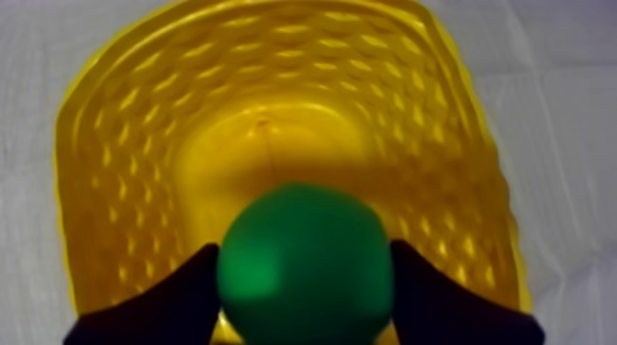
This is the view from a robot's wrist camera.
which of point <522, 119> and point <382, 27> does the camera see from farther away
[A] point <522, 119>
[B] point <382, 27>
A

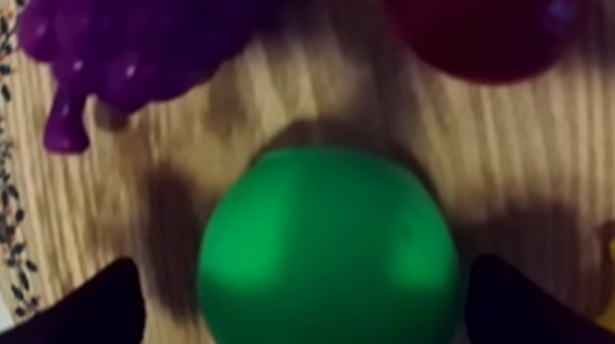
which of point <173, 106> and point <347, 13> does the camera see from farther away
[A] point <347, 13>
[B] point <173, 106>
B

